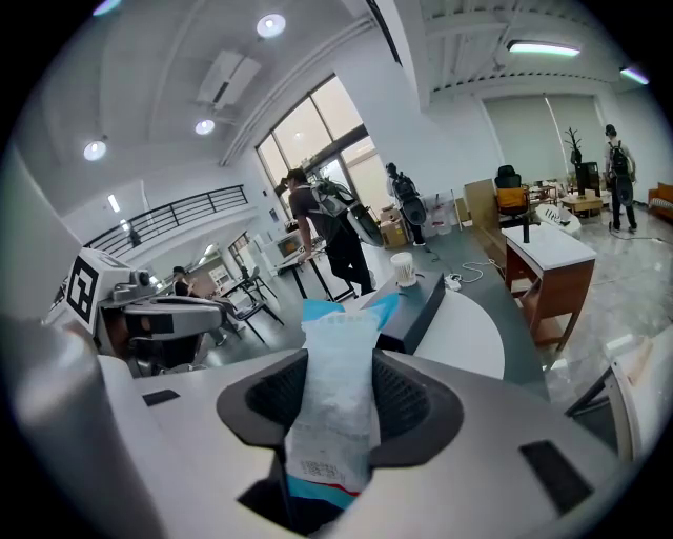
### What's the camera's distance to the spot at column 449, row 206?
approximately 2509 millimetres

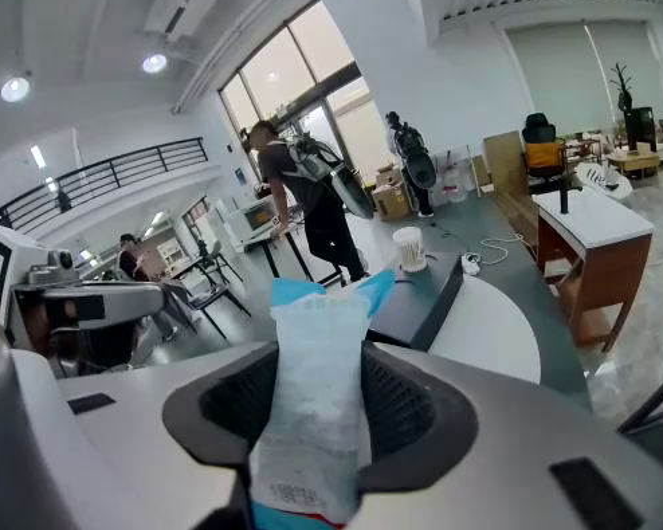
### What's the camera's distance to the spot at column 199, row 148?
approximately 4755 millimetres

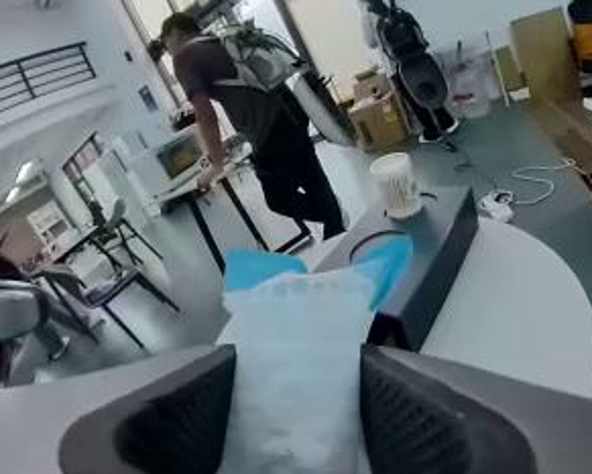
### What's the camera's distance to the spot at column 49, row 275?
approximately 1786 millimetres

